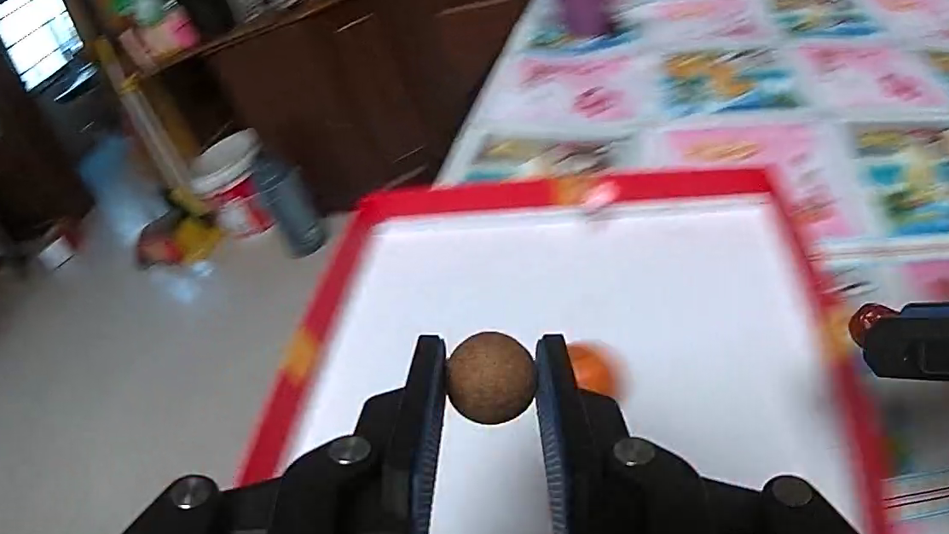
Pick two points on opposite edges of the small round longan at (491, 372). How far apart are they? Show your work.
Real size ≈ 2.2 cm
Edge pixels: (491, 331), (491, 425)
Size in the image = 425 - 331 = 94 px
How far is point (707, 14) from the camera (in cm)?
53.6
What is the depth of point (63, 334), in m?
1.714
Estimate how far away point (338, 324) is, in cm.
28.5
